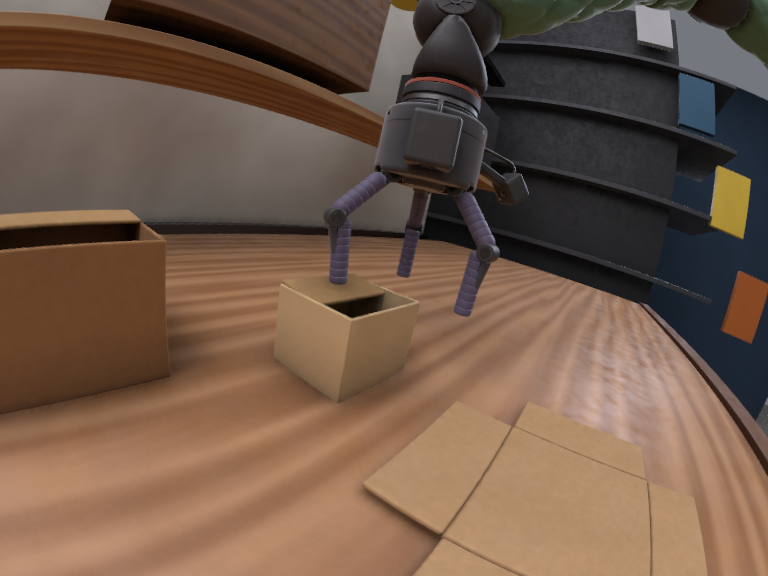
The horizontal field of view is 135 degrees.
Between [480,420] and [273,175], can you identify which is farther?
[273,175]

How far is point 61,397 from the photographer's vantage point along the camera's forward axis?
4.49 inches

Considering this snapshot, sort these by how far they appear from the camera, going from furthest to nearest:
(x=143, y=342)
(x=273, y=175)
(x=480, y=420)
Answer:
(x=273, y=175) > (x=480, y=420) > (x=143, y=342)

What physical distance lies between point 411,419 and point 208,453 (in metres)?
0.12

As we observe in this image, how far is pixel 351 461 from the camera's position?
0.15 m

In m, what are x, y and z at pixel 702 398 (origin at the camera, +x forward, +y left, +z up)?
(0.276, -0.435, -0.151)

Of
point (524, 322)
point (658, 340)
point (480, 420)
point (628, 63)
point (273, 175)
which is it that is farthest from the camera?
point (628, 63)

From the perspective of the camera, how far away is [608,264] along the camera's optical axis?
1382 millimetres

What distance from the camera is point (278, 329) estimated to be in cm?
22.9

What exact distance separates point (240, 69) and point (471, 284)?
428mm

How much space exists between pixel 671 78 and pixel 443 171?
2.07m

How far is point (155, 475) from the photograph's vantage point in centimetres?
10.6

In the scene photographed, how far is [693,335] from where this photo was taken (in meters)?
2.08

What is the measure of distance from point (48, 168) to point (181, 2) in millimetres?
508

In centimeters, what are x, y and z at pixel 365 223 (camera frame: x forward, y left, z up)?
(135.1, 7.8, 27.0)

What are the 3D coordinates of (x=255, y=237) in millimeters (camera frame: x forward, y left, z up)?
(710, 296, 117)

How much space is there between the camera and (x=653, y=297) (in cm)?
232.3

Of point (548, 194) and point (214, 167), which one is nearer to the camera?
point (214, 167)

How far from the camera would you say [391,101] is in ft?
4.00

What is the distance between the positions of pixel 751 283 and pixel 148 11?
88.94 inches

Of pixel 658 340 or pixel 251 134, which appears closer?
pixel 658 340

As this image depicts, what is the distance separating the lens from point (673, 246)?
85.01 inches

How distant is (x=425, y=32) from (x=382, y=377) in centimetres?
27.6
